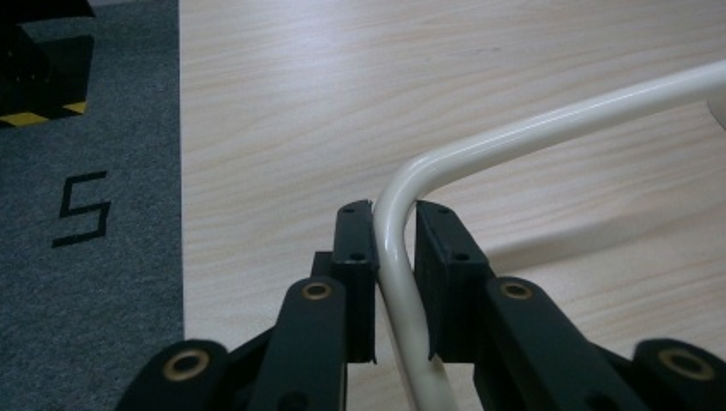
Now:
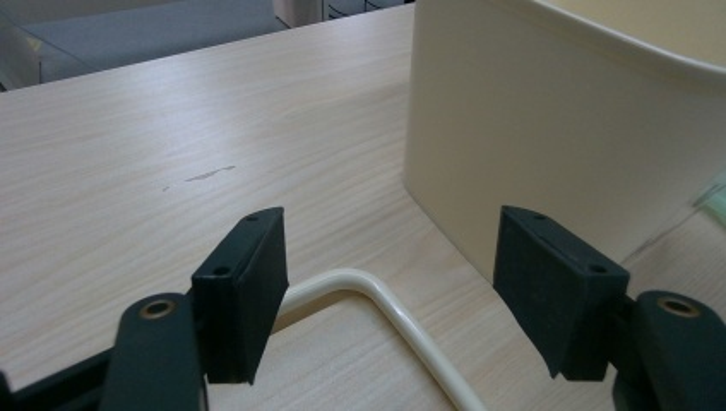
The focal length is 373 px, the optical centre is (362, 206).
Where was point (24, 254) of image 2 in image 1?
[303, 97]
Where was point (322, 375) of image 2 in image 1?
[628, 295]
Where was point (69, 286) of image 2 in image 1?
[350, 139]
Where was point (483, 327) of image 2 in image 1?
out of view
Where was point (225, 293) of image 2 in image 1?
on the gripper
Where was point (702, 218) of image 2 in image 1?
out of view
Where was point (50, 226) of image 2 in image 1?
[320, 75]
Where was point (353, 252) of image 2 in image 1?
[650, 174]
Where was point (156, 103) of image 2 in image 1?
out of view
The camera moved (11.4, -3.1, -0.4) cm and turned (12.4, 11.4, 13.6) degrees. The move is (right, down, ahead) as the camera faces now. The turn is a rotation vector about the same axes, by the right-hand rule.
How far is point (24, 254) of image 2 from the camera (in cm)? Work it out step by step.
Same point in image 1: (303, 97)
Lens distortion: small
With the camera's turn undone = (303, 97) rotated by (-12.4, -11.4, -13.6) degrees = (212, 202)
Parallax in x = 212 − 24 = 188 px
Pixels from centre = 212 − 362 = -150 px
Depth = (focal length × move right − pixels from centre × move ahead) / parallax = (373 × 11.4 − (-150) × (-0.4)) / 188 = (4252.2 − 60) / 188 = 4192.2 / 188 = 22.3 cm
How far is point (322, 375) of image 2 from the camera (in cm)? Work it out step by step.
Same point in image 1: (628, 295)
Lens distortion: small
With the camera's turn undone = (628, 295) rotated by (-12.4, -11.4, -13.6) degrees = (561, 315)
Parallax in x = 561 − 322 = 239 px
Pixels from centre = 561 − 362 = 199 px
Depth = (focal length × move right − pixels from centre × move ahead) / parallax = (373 × 11.4 − 199 × (-0.4)) / 239 = (4252.2 − (-79.6)) / 239 = 4331.8 / 239 = 18.1 cm
